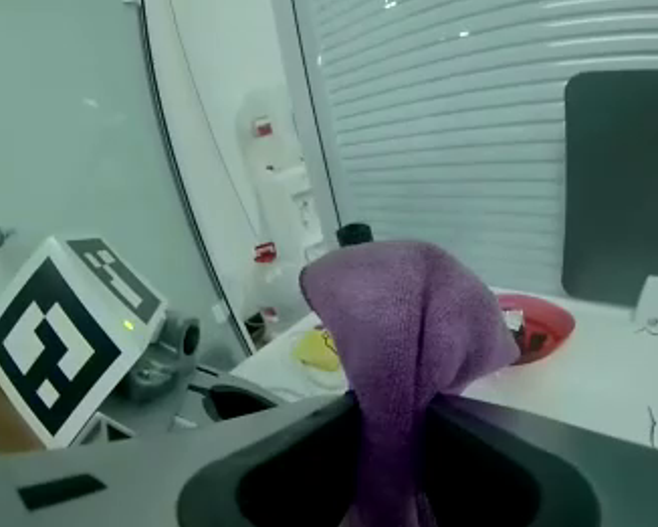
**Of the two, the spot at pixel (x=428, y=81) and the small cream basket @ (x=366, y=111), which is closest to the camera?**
Can't see any small cream basket

**Where in the image can you see a purple cloth?**
(x=396, y=313)

